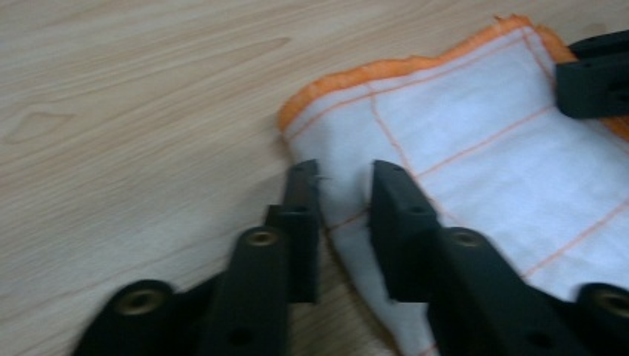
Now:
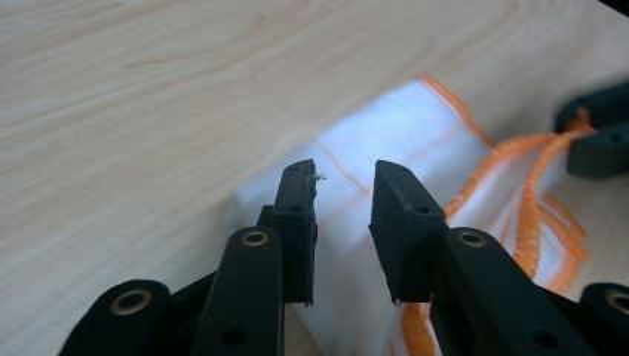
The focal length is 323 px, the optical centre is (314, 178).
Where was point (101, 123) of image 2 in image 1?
hidden
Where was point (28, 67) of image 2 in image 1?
[167, 149]
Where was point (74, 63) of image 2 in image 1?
[229, 146]
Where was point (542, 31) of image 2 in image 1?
out of view
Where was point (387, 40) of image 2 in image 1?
out of view
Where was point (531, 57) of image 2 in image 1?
out of view
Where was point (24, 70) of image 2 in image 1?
[161, 154]
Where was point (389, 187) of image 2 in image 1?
on the gripper
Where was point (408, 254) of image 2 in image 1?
on the gripper
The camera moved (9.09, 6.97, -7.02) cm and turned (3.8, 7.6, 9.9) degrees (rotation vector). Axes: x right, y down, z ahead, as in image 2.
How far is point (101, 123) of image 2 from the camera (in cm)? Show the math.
In image 1: hidden, so can't triangulate
Depth ~ 16.7 cm
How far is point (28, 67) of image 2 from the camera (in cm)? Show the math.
In image 1: (167, 149)
Lens distortion: small
With the camera's turn undone = (167, 149) rotated by (-3.8, -7.6, -9.9) degrees = (111, 200)
Disparity in y = 200 - 67 = 133 px
Pixels from centre = 200 - 178 = 22 px
Depth = (focal length * move down - pixels from centre * move ahead) / disparity = (323 * 6.97 - 22 * (-7.02)) / 133 = (2251.31 - (-154.44)) / 133 = 2405.75 / 133 = 18.1 cm
